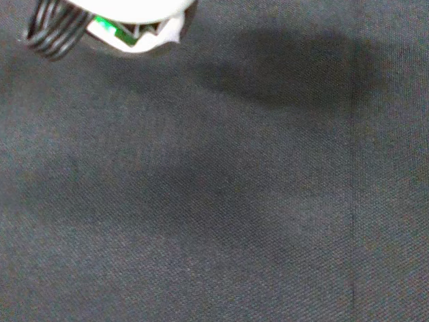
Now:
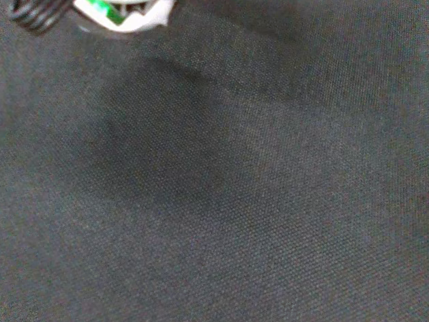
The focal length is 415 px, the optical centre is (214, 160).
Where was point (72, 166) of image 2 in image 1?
[40, 201]
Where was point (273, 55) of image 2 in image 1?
[211, 82]
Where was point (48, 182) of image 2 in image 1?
[21, 216]
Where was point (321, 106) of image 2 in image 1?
[253, 125]
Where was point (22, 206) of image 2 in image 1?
[0, 239]
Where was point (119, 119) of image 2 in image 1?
[79, 154]
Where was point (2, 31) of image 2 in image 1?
out of view
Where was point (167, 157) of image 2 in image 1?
[121, 184]
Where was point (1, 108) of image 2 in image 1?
out of view
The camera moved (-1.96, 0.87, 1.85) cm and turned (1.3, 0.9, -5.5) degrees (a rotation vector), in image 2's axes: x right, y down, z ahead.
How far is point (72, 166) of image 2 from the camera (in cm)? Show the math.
Match in image 1: (40, 201)
Lens distortion: small
Without the rotation = (40, 201) rotated by (-1.3, -0.9, 5.5) degrees = (28, 193)
Shift in x = 28 − 72 = -44 px
Pixels from centre = 28 − 214 = -186 px
Depth = (focal length × move right − pixels from centre × move ahead) ÷ shift = (415 × (-1.96) − (-186) × 1.85) ÷ (-44) = (-813.4 − (-344.1)) ÷ (-44) = -469.3 ÷ (-44) = 10.7 cm
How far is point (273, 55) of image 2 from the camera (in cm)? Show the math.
Match in image 1: (211, 82)
Lens distortion: small
Without the rotation = (211, 82) rotated by (-1.3, -0.9, 5.5) degrees = (212, 91)
Shift in x = 212 − 273 = -61 px
Pixels from centre = 212 − 214 = -2 px
Depth = (focal length × move right − pixels from centre × move ahead) ÷ shift = (415 × (-1.96) − (-2) × 1.85) ÷ (-61) = (-813.4 − (-3.7)) ÷ (-61) = -809.7 ÷ (-61) = 13.3 cm
